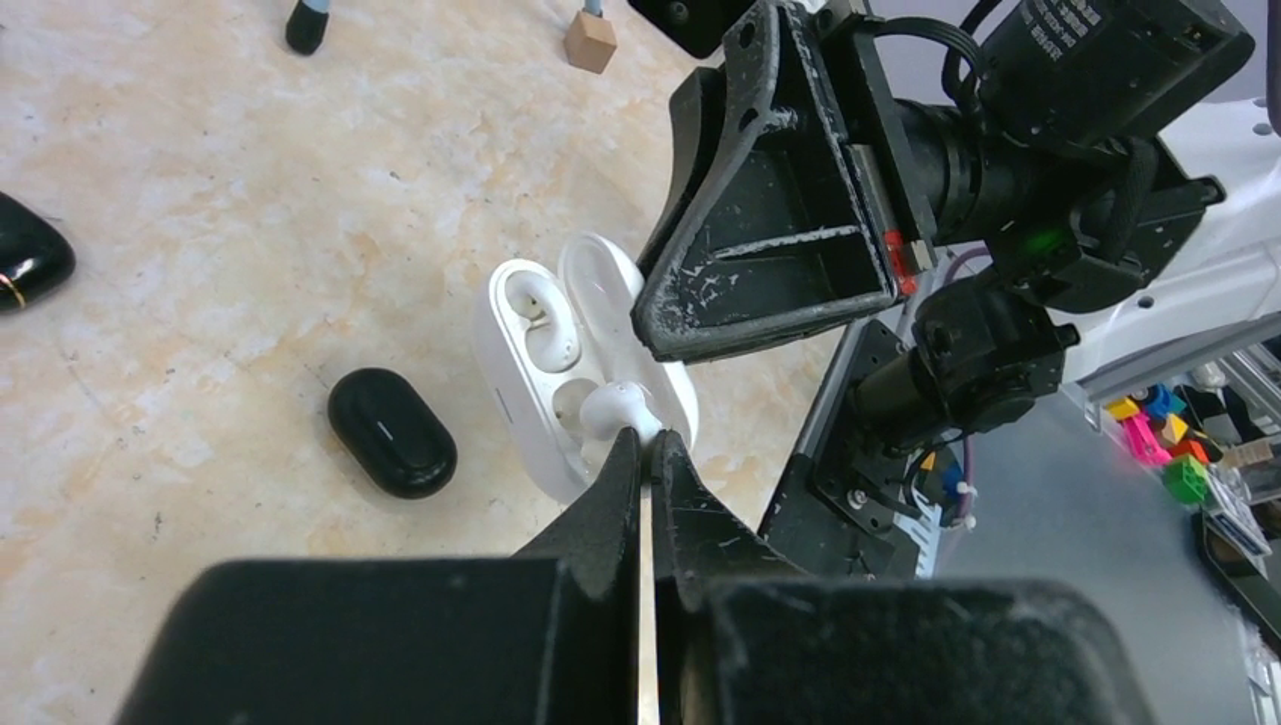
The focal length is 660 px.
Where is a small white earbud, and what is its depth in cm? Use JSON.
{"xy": [535, 298], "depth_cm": 16.8}
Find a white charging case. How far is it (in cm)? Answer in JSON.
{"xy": [540, 396], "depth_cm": 16.2}
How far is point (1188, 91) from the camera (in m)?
0.220
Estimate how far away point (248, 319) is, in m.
0.302
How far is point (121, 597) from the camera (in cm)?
23.3
